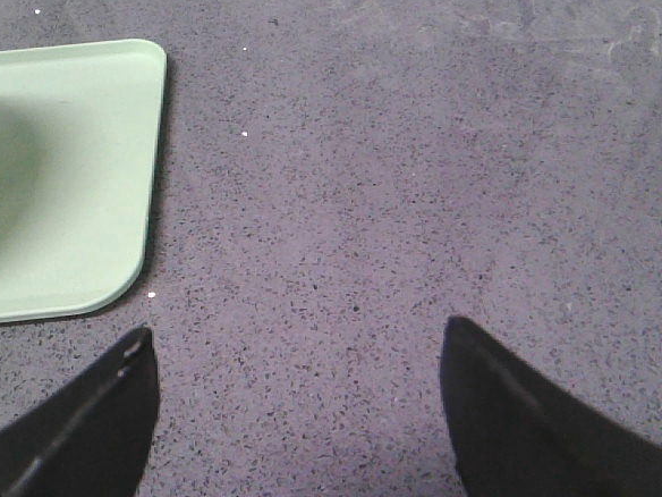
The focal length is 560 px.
the green tray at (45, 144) left-right relation to gripper = Left
fingertip plane to the green tray = 30.3 cm
